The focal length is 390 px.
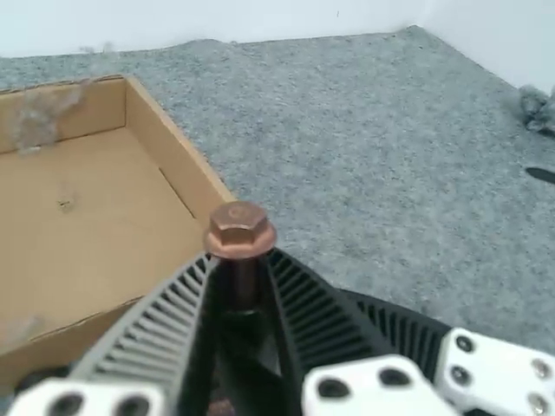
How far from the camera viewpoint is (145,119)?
274mm

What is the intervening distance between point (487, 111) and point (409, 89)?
85 millimetres

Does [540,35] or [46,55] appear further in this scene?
[540,35]

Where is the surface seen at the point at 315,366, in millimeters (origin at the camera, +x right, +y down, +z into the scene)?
(8, 33, 82)

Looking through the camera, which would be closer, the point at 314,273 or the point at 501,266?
the point at 314,273

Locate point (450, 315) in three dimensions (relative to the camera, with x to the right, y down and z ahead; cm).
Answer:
(9.8, 5.9, 22.2)

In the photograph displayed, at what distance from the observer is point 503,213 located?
0.977ft

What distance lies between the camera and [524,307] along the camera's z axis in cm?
23.5

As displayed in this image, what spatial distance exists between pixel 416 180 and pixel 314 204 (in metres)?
0.100

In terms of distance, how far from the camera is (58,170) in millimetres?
262

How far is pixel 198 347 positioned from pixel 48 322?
0.468 feet

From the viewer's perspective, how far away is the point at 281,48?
16.94 inches

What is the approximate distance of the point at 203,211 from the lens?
245 millimetres

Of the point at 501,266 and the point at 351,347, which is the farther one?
the point at 501,266

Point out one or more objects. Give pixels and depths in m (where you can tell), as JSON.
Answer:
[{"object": "bolt", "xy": [241, 230], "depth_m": 0.115}, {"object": "box", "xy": [173, 147]}]

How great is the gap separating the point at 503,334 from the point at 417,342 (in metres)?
0.135

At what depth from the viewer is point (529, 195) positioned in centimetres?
32.8

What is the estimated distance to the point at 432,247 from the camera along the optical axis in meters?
0.255
